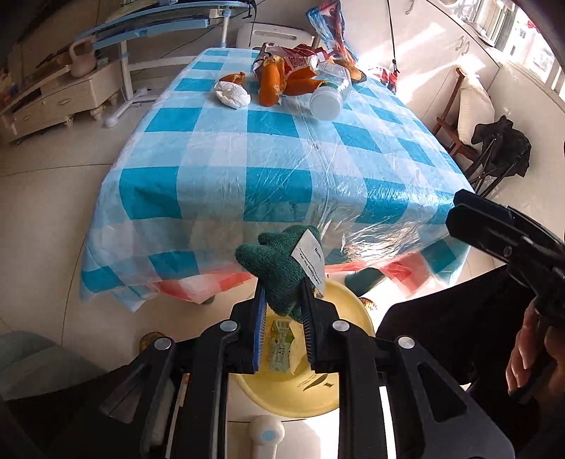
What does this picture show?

A black gripper is holding a dark green, fabric-looking item over a pale yellow container beside a table with a checked cover.

distance from camera to the yellow bin at pixel (350, 304)?

It's roughly 32.0 cm from the lens.

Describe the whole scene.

A black gripper holds a dark green cloth-like item with a white tag above a round, pale yellow container on a tiled floor. Behind it is a table with a blue and white checked cover, with orange items, a clear container and some wrappers on top. A second black gripper and part of a person's hand are visible on the right, with furniture and pale cabinets in the background.

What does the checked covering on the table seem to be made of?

Shiny plastic

what depth is pixel (293, 413) at

About 20.4 cm.

The white paper tag at pixel (311, 260) — depth?

The white paper tag at pixel (311, 260) sits about 13.1 cm away.

